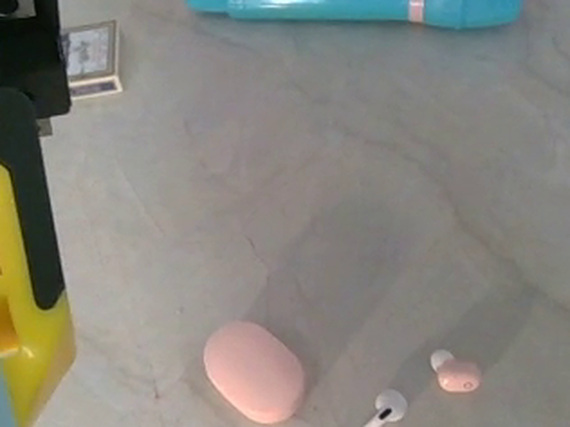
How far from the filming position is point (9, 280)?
0.381 ft

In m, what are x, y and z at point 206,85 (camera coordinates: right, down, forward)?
(-0.058, -0.092, 0.524)

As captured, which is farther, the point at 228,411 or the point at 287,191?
the point at 287,191

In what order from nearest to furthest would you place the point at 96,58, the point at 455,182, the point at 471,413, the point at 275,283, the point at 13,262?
the point at 13,262 < the point at 471,413 < the point at 275,283 < the point at 455,182 < the point at 96,58

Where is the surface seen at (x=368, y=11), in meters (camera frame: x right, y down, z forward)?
(0.056, -0.139, 0.523)

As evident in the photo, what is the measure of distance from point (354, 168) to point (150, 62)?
7.26 inches

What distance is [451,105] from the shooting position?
1.621 ft

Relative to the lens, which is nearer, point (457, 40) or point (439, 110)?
point (439, 110)

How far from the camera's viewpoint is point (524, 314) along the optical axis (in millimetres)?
404

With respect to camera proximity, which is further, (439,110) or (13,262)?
(439,110)

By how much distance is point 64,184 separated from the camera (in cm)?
48.3

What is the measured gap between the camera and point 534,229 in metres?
0.434

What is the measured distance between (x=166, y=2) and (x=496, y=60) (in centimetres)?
25.4

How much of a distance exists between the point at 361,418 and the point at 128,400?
0.425 feet

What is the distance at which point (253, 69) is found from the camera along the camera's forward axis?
52.9 centimetres

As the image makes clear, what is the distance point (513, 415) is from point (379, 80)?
0.245 m

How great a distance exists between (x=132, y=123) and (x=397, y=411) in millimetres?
276

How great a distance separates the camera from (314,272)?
0.428m

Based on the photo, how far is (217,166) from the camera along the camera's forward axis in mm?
480

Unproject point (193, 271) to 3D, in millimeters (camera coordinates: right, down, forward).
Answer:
(-57, 36, 435)

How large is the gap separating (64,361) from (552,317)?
1.100 feet

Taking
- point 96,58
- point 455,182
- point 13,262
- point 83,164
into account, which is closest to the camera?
point 13,262

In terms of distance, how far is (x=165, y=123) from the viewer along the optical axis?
0.507 metres
